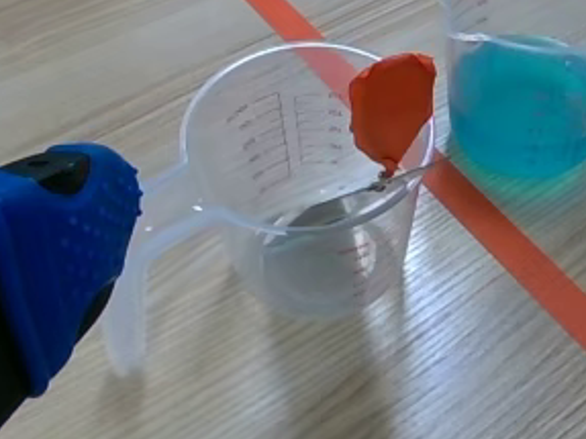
The camera depth at pixel x=431, y=317 is 34.8 cm.
From the viewpoint of this photo, pixel x=429, y=19 is 46.4 cm away.
Along the camera's viewing axis, pixel x=239, y=356 is 34.4 cm out.
